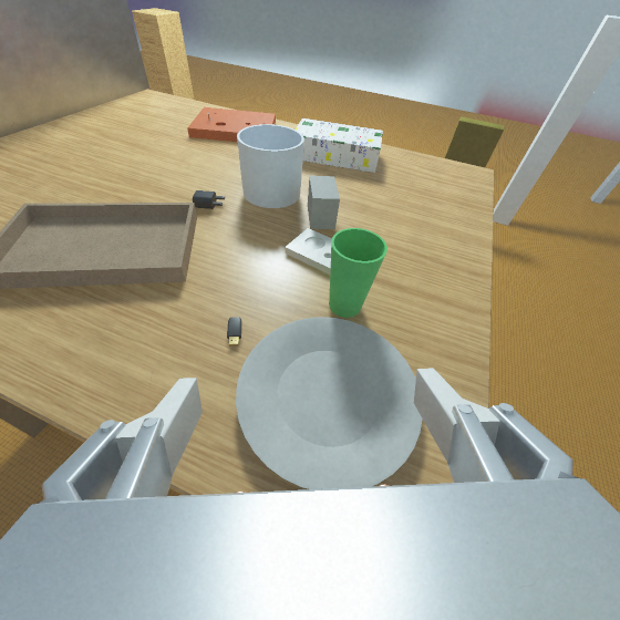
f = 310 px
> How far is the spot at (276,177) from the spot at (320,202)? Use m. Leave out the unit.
0.101
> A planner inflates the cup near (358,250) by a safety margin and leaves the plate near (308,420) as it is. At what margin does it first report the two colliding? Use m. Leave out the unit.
0.018
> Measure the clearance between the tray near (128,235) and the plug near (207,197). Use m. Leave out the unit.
0.024
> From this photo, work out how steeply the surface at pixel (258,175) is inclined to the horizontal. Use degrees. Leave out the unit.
89
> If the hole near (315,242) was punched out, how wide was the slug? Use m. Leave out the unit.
0.035
